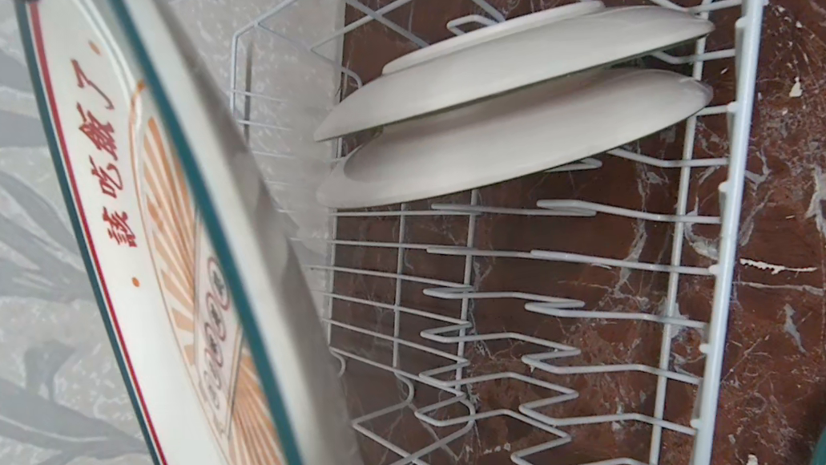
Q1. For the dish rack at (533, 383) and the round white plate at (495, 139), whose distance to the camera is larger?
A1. The dish rack

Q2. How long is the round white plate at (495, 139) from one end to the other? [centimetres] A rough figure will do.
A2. 17 cm

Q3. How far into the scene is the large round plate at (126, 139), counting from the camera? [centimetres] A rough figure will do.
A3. 14 cm

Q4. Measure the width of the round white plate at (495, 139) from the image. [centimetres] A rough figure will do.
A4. 3 cm

